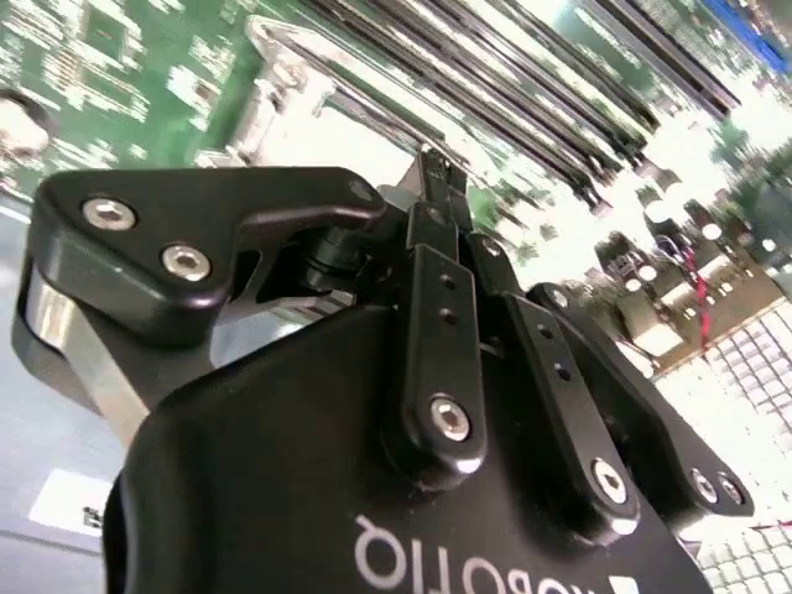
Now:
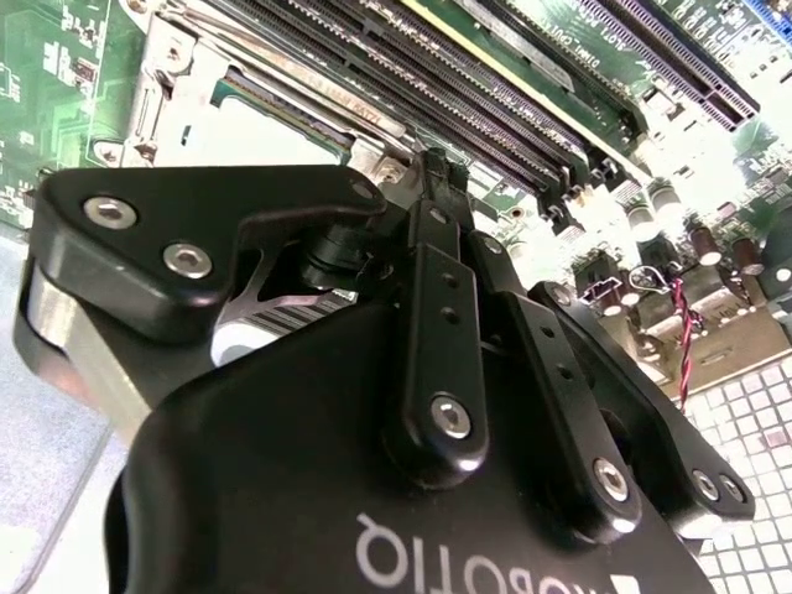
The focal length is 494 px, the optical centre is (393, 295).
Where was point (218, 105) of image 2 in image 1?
[318, 116]
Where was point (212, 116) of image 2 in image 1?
[308, 124]
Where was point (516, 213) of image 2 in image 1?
[551, 203]
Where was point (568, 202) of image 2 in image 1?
[600, 187]
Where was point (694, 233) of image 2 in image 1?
[697, 214]
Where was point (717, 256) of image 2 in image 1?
[715, 229]
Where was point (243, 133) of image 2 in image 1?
[334, 137]
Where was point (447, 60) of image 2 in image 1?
[504, 74]
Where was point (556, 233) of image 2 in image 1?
[591, 211]
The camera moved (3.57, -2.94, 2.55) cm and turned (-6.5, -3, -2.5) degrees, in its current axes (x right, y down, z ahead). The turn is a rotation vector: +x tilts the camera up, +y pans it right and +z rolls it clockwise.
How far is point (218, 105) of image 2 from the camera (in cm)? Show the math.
Same point in image 1: (318, 116)
Lens distortion: small
With the camera's turn undone = (318, 116) rotated by (6.5, 3, 2.5) degrees = (351, 48)
Disparity in x = 351 - 218 = 133 px
Pixels from centre = 351 - 393 = -42 px
Depth = (focal length * move right - pixels from centre * move ahead) / disparity = (494 * 3.57 - (-42) * 2.55) / 133 = (1763.58 - (-107.1)) / 133 = 1870.68 / 133 = 14.1 cm
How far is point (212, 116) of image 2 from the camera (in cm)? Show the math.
Same point in image 1: (308, 124)
Lens distortion: small
With the camera's turn undone = (308, 124) rotated by (6.5, 3, 2.5) degrees = (340, 57)
Disparity in x = 340 - 212 = 128 px
Pixels from centre = 340 - 393 = -53 px
Depth = (focal length * move right - pixels from centre * move ahead) / disparity = (494 * 3.57 - (-53) * 2.55) / 128 = (1763.58 - (-135.15)) / 128 = 1898.73 / 128 = 14.8 cm
